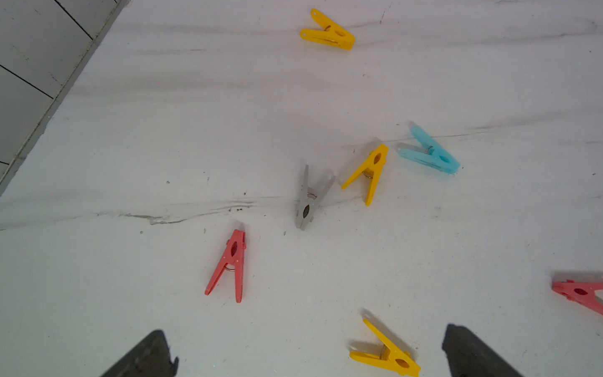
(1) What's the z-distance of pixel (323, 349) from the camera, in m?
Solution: 0.239 metres
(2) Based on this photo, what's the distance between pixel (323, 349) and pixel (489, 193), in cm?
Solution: 20.5 centimetres
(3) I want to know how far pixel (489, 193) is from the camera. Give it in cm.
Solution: 27.1 centimetres
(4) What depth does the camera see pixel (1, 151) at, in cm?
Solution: 28.5 centimetres
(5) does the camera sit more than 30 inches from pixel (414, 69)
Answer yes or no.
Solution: No
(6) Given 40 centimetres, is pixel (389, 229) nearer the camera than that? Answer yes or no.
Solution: Yes
